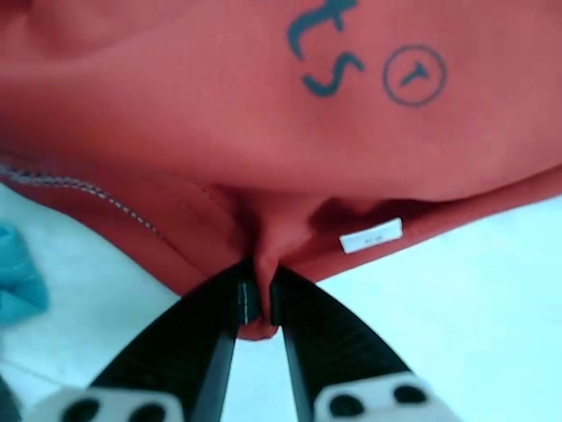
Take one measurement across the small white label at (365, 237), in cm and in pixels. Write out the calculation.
Actual size ≈ 1.9 cm
Edge pixels: (341, 246), (401, 226)
Size in the image = √((401 - 341)² + (246 - 226)²) = 63 px
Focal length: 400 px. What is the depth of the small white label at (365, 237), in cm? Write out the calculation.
Distance from the camera = focal length × actual size / size in the image = 400 × 1.9 / 63 = 12.1 cm
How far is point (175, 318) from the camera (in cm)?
10.0
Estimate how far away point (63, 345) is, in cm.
13.0
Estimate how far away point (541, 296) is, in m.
0.127
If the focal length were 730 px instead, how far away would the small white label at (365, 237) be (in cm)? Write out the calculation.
Distance from the camera = focal length × actual size / size in the image = 730 × 1.9 / 63 = 22.0 cm
